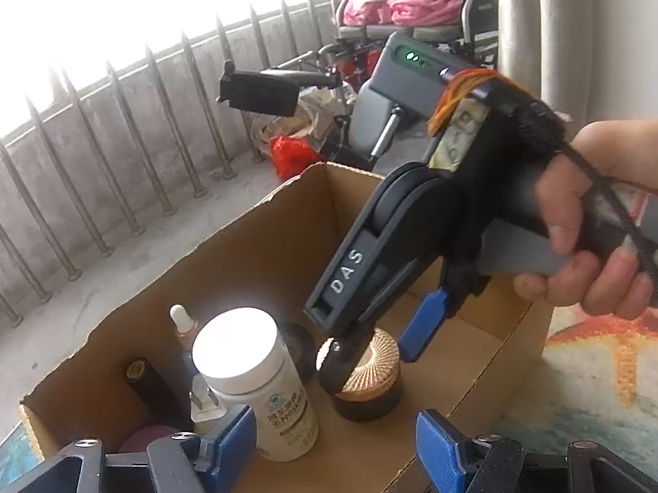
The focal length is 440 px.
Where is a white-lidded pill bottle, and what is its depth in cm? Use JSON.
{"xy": [241, 357], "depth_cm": 23.4}
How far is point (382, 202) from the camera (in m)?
0.171
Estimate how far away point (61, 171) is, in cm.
120.3
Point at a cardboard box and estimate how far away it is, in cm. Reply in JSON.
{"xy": [362, 481], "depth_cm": 29.1}
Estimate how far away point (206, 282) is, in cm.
32.7
